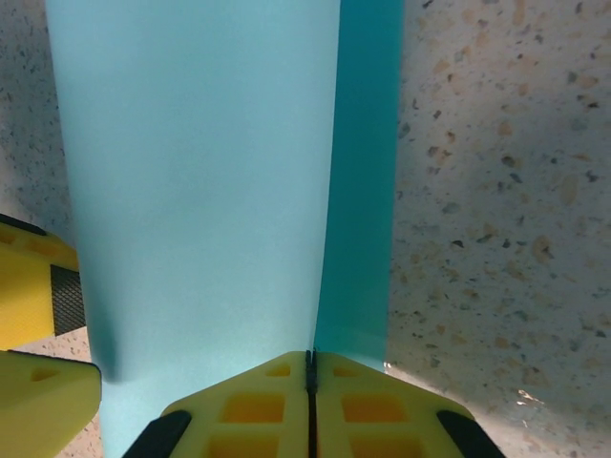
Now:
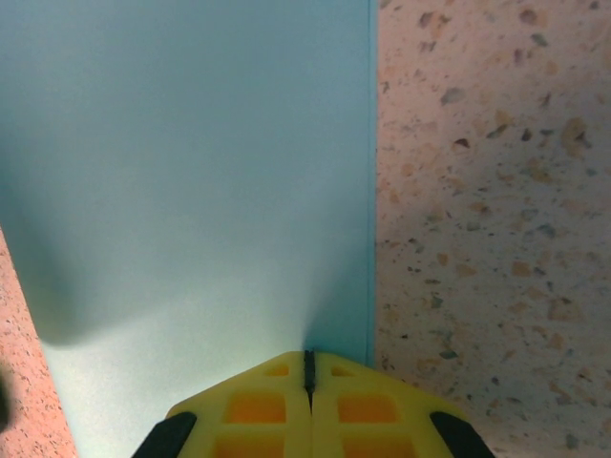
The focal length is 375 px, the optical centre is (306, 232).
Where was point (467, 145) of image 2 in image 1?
[462, 245]
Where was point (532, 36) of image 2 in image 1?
[510, 174]
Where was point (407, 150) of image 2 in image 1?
[415, 243]
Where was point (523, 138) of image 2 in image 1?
[504, 246]
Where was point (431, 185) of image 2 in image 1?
[433, 272]
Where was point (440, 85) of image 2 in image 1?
[442, 199]
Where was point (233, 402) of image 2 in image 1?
on the gripper
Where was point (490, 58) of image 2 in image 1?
[480, 185]
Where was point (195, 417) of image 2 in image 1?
on the gripper
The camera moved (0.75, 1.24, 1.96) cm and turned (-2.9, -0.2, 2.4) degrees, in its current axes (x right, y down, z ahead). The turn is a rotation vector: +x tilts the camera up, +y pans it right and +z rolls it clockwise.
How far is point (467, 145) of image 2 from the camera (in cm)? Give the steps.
Match in image 1: (462, 245)
Lens distortion: small
Corrected for the turn = (462, 245) rotated by (2.9, 0.2, -2.4) degrees = (464, 219)
Shift in y = 219 - 145 = 74 px
Pixels from centre = 219 - 232 = -13 px
Depth = (focal length × move down - pixels from centre × move ahead) / shift = (375 × 1.24 - (-13) × 1.96) / 74 = (465 - (-25.48)) / 74 = 490.48 / 74 = 6.6 cm
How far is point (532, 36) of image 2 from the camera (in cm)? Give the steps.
Match in image 1: (510, 174)
Lens distortion: small
Corrected for the turn = (510, 174) rotated by (2.9, 0.2, -2.4) degrees = (511, 146)
Shift in y = 146 - 36 = 110 px
Pixels from centre = 146 - 232 = -86 px
Depth = (focal length × move down - pixels from centre × move ahead) / shift = (375 × 1.24 - (-86) × 1.96) / 110 = (465 - (-168.56)) / 110 = 633.56 / 110 = 5.8 cm
